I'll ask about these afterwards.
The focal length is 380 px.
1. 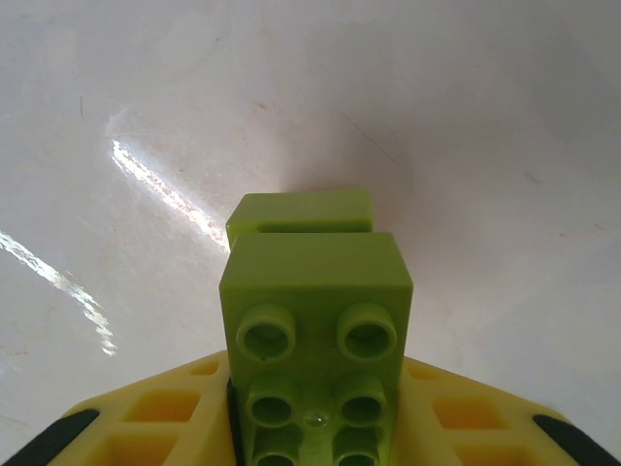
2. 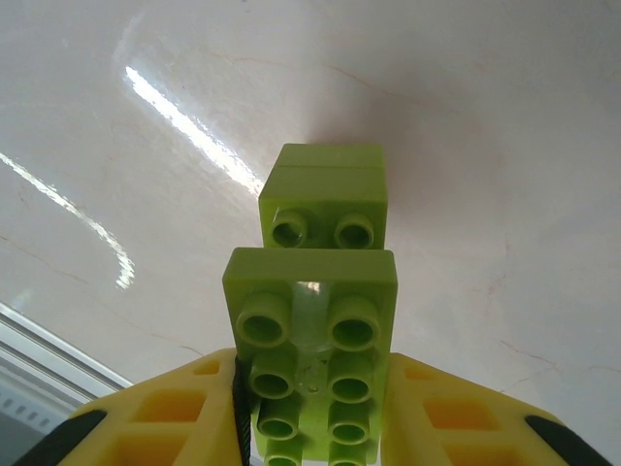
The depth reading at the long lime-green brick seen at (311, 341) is 0.077 m.
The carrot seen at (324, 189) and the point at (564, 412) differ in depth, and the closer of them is the carrot seen at (324, 189).
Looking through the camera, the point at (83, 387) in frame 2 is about 0.287 m away.
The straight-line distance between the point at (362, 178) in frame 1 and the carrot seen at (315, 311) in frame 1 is 0.078 m.
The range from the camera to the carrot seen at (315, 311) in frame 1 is 0.067 m.
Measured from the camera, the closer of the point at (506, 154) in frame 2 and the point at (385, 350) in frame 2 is the point at (385, 350) in frame 2.
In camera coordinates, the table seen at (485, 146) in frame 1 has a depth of 0.128 m.
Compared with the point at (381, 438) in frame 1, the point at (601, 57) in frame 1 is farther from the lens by 0.035 m.
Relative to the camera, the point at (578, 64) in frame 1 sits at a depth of 0.116 m.
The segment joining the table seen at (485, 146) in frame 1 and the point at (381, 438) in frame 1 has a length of 0.098 m.
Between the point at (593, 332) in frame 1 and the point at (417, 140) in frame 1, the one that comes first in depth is the point at (417, 140) in frame 1.
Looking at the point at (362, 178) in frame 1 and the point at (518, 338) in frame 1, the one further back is the point at (518, 338) in frame 1.
